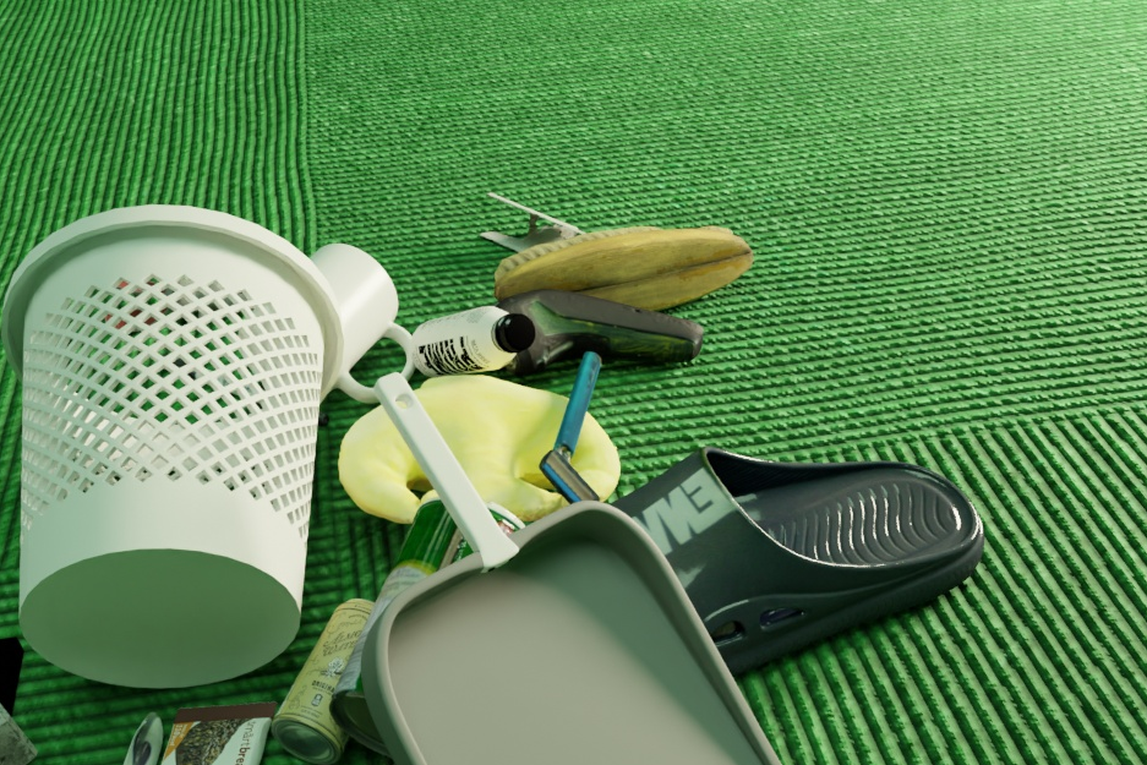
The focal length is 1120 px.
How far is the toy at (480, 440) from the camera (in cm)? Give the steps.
Edges: (337, 456), (619, 452)
Real size across the view ≈ 17.0 cm
Size in the image = √((619 − 337)² + (456 − 452)²) = 282 px
Depth = focal length × real size ÷ size in the image = 1120 × 17.0 ÷ 282 = 67.5 cm
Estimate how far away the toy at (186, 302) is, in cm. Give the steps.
Edges: (109, 302), (251, 302)
Real size across the view ≈ 10.7 cm
Size in the image = 251 − 109 = 142 px
Depth = focal length × real size ÷ size in the image = 1120 × 10.7 ÷ 142 = 84.4 cm
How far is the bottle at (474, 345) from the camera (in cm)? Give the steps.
Edges: (413, 349), (536, 333)
Real size across the view ≈ 8.1 cm
Size in the image = √((536 − 413)² + (349 − 333)²) = 124 px
Depth = focal length × real size ÷ size in the image = 1120 × 8.1 ÷ 124 = 73.2 cm
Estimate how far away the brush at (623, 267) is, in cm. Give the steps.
Edges: (497, 267), (749, 267)
Real size across the view ≈ 18.3 cm
Size in the image = 749 − 497 = 252 px
Depth = focal length × real size ÷ size in the image = 1120 × 18.3 ÷ 252 = 81.3 cm
